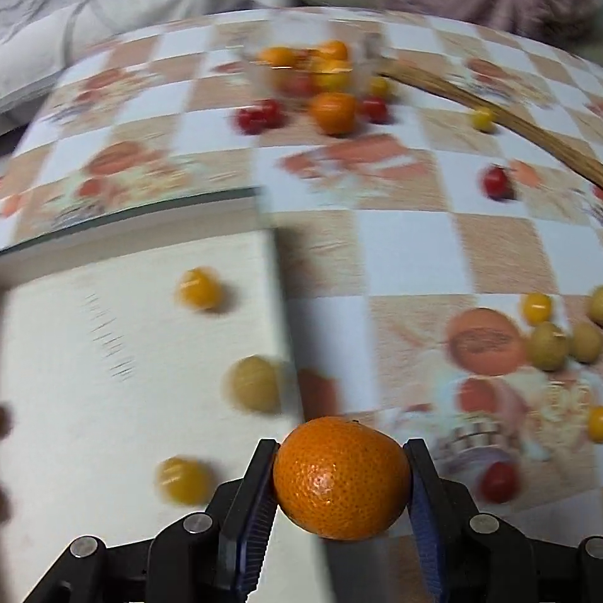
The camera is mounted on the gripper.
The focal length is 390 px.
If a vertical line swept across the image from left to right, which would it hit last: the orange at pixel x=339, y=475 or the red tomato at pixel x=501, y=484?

The red tomato.

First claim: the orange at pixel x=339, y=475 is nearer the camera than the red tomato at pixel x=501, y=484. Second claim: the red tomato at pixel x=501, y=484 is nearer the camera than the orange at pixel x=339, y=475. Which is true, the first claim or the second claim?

The first claim.

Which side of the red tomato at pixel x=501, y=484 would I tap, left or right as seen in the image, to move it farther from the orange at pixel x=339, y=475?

Left.

